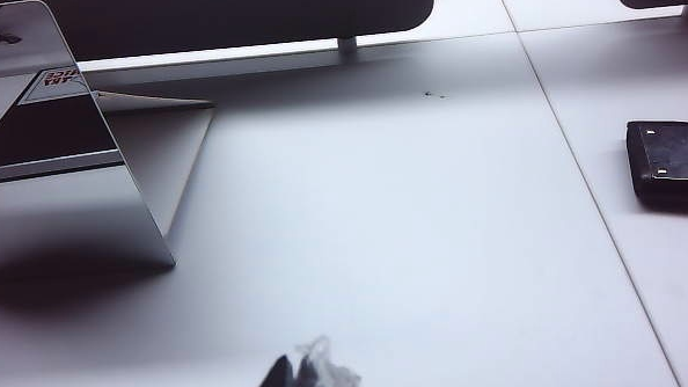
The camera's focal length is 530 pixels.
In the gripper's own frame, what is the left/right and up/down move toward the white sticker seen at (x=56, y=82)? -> left by 17.1 centimeters, down by 5.0 centimeters
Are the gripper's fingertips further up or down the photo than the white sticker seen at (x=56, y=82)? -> down
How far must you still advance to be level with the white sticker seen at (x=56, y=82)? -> 23.1 centimeters
